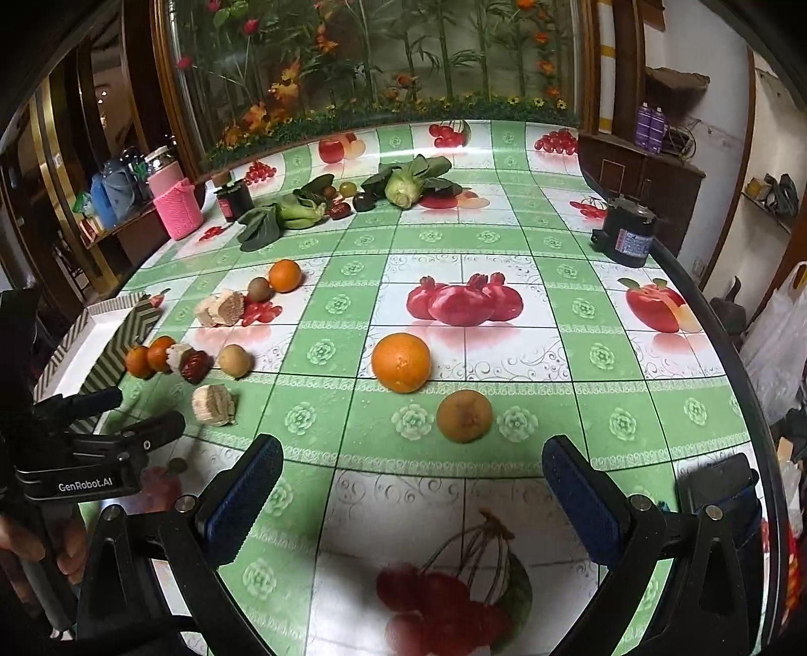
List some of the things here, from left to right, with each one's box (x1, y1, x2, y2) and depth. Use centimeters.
orange fruit: [147, 336, 176, 373], 19.8 cm
black cylindrical container: [216, 180, 254, 223], 40.4 cm
brown kiwi fruit: [247, 277, 271, 303], 24.5 cm
orange fruit: [267, 259, 302, 293], 24.8 cm
dark red date: [328, 202, 352, 220], 34.8 cm
orange fruit: [371, 333, 431, 393], 16.4 cm
brown kiwi fruit: [436, 390, 493, 444], 15.0 cm
black cylindrical container: [591, 196, 657, 268], 22.9 cm

